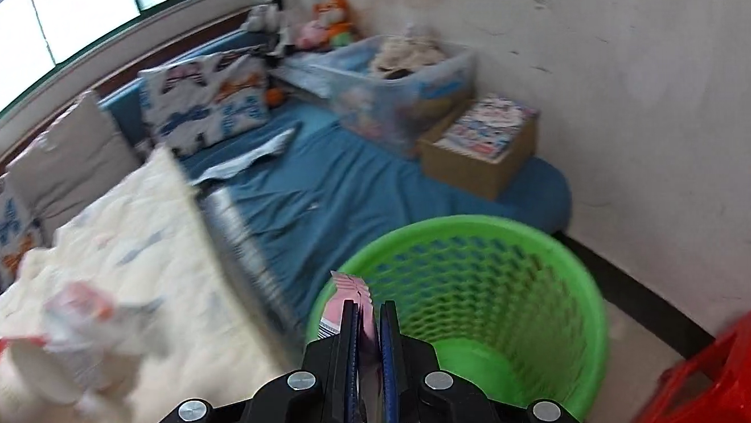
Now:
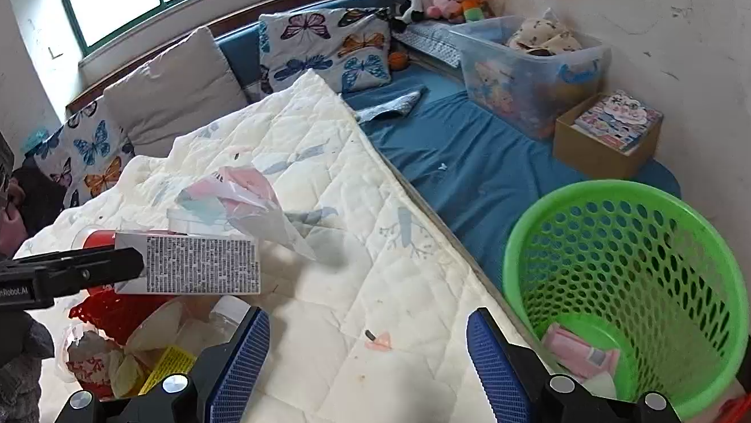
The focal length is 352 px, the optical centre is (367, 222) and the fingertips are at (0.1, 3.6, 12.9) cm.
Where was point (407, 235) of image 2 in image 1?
[215, 320]
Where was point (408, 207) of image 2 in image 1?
[218, 291]
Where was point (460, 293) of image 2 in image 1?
[253, 373]
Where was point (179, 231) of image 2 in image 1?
[44, 339]
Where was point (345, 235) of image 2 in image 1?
[173, 323]
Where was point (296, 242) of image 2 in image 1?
[127, 341]
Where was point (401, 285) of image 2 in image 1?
[208, 369]
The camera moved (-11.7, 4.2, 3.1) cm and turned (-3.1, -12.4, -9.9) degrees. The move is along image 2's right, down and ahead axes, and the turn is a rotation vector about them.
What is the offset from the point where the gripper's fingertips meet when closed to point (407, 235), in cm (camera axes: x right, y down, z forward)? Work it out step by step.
In image 1: (215, 320)
Lens distortion: too large to triangulate
Depth ≈ 28.6 cm
Right of the camera = (x − centre x) × depth / focal length = (407 − 367) × 28.6 / 352 = 3.2 cm
Down from the camera = (y − centre y) × depth / focal length = (235 − 222) × 28.6 / 352 = 1.1 cm
From the fingertips = (right, down, depth) − fingertips = (3.2, 1.1, 28.6) − (0.1, 3.6, 12.9) = (3.1, -2.5, 15.7) cm
If I closed now, would that point be between the fingertips? no
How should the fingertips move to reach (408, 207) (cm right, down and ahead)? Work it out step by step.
In image 1: (218, 291)
Lens distortion: too large to triangulate
Depth ≈ 31.3 cm
Right of the camera = (x − centre x) × depth / focal length = (408 − 367) × 31.3 / 352 = 3.6 cm
Down from the camera = (y − centre y) × depth / focal length = (207 − 222) × 31.3 / 352 = -1.3 cm
From the fingertips = (right, down, depth) − fingertips = (3.6, -1.3, 31.3) − (0.1, 3.6, 12.9) = (3.5, -4.9, 18.4) cm
If I closed now, would that point be between the fingertips? no
